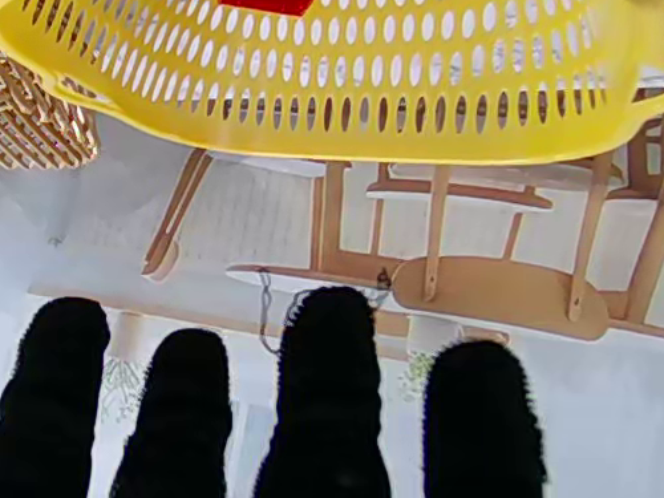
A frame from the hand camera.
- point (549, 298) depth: 71.2 cm
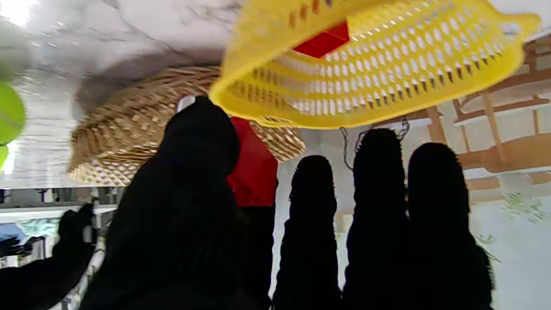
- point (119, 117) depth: 30.8 cm
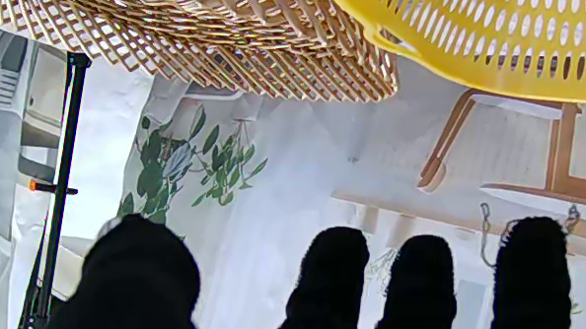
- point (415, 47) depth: 25.0 cm
